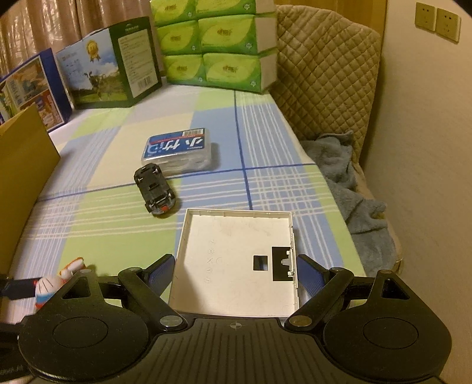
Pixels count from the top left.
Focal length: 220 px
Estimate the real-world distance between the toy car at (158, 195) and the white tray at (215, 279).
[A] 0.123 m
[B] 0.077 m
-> A
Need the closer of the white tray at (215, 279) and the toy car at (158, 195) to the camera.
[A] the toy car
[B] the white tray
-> B
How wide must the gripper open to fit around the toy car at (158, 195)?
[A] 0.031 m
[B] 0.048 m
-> A
